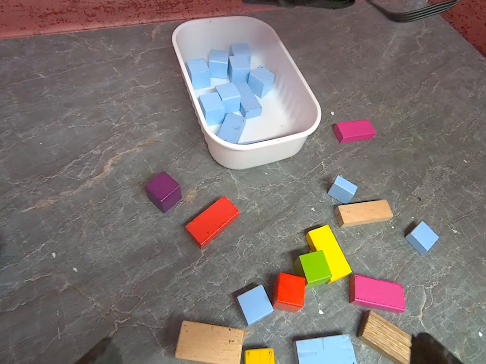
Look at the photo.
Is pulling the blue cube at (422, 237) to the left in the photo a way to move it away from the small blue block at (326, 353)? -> no
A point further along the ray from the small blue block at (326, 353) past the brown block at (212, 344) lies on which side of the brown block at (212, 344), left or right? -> left
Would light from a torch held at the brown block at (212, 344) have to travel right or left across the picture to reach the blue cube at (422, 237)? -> right
